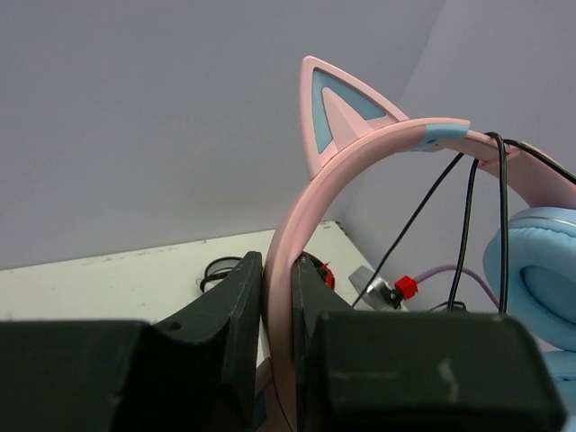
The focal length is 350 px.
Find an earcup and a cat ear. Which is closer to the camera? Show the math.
Earcup: at (543, 231), depth ≈ 16.7 cm
Cat ear: at (343, 110), depth ≈ 14.2 cm
Depths: 14.2 < 16.7
Closer: cat ear
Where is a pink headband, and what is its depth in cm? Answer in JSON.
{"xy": [358, 139], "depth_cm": 14.0}
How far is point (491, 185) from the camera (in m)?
0.780
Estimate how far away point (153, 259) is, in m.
0.834
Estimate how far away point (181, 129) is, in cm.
70.2
